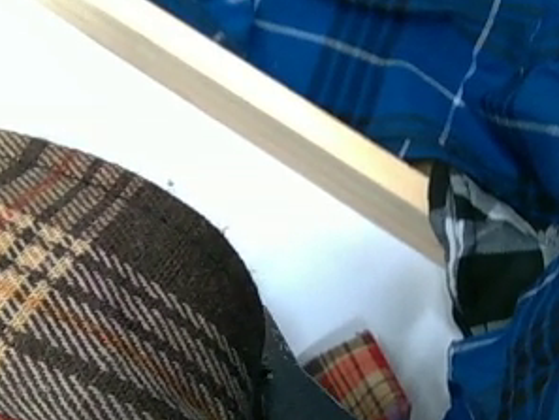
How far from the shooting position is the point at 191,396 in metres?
0.086

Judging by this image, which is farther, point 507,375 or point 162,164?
point 162,164

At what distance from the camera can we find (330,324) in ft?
1.248

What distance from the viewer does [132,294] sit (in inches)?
3.58

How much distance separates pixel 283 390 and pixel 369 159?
25.9cm

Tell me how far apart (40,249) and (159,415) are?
0.025 metres

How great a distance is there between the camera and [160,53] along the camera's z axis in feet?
1.211

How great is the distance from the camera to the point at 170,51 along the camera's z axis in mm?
361

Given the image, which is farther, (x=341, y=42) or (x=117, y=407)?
(x=341, y=42)

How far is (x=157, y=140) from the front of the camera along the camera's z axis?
0.397m

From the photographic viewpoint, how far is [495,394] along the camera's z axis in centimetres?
26.0

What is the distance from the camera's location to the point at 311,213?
0.395 metres

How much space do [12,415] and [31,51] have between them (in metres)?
0.362

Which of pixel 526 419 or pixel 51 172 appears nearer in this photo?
pixel 51 172

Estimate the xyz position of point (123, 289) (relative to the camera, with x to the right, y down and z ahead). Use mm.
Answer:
(-19, 10, 91)

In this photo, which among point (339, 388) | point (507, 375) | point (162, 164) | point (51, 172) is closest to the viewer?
point (51, 172)

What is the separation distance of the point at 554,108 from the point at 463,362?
0.110 m

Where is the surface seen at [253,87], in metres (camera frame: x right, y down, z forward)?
(-0.013, -0.059, 0.356)

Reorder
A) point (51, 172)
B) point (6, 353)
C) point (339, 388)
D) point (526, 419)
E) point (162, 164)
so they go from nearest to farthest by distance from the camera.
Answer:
point (6, 353) → point (51, 172) → point (526, 419) → point (339, 388) → point (162, 164)

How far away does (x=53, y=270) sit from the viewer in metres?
0.088

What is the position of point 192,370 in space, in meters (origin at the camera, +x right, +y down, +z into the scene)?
(-0.011, 0.019, 0.089)

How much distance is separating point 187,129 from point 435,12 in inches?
5.77

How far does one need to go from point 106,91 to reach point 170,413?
1.120ft
